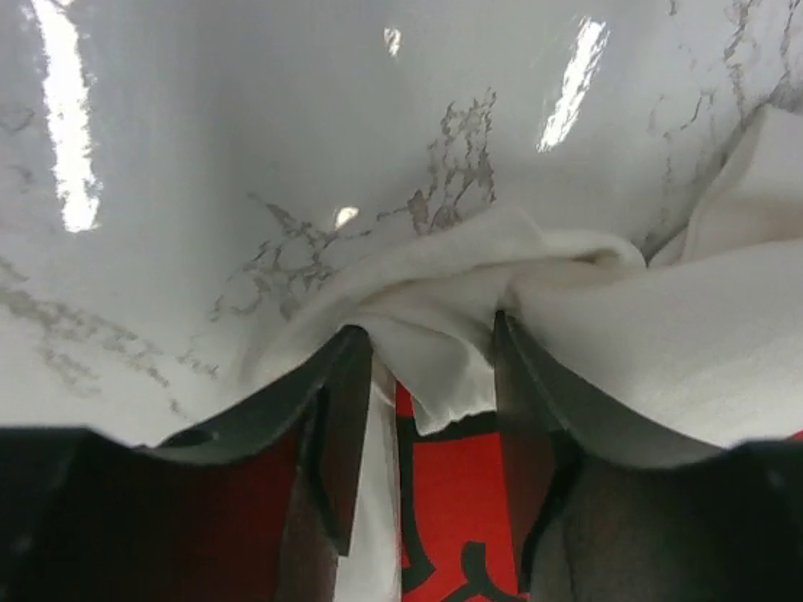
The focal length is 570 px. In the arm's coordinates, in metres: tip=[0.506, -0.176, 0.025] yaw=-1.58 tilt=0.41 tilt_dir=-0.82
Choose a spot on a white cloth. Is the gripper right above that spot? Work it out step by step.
White cloth: pixel (757, 337)
Spot straight below the gripper: (429, 327)
Error right in the picture: about 0.064 m
Error up in the picture: about 0.015 m
Picture right, in the arm's axes = (cos(yaw), sin(yaw)) = (cos(-1.58), sin(-1.58)) = (-0.009, -1.000)
Picture up, in the arm's axes = (-sin(yaw), cos(yaw)) = (1.000, -0.009)
Move = error right * picture right + error up * picture up = 0.064 * (-0.009, -1.000) + 0.015 * (1.000, -0.009) = (0.014, -0.064) m
New position = tip + move = (0.506, -0.176) + (0.014, -0.064) = (0.520, -0.240) m
Length of the move = sqrt(0.014^2 + (-0.064)^2) = 0.066 m
Lined up (within 0.02 m)? 0.066 >= 0.02, so no
